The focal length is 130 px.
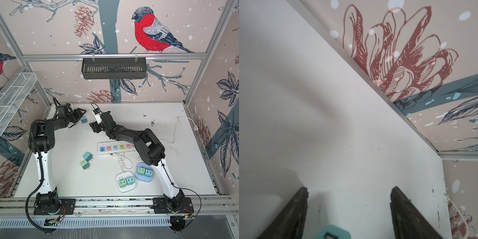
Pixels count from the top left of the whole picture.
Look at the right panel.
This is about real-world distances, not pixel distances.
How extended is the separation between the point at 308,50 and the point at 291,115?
0.059m

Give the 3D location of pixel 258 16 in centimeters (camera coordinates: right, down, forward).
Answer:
(-6.8, -6.6, 8.5)

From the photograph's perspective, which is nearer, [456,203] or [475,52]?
[475,52]

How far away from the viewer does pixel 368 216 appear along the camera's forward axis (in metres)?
0.159

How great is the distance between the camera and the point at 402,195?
0.282ft

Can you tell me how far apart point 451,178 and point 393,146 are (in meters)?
0.722

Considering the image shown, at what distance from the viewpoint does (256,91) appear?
0.258 feet

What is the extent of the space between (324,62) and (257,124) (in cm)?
8.3

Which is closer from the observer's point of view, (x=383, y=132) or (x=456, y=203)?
(x=383, y=132)

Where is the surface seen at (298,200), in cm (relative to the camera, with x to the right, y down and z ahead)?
(-3.6, 4.5, 7.8)

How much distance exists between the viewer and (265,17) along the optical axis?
8.9cm

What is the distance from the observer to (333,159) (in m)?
0.125

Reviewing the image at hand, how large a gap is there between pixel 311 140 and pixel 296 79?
0.047 meters

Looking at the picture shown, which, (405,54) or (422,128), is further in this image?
(422,128)

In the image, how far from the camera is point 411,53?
211 mm

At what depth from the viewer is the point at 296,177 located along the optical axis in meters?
0.094

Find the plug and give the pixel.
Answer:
(332, 232)

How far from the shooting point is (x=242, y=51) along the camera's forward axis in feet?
0.246
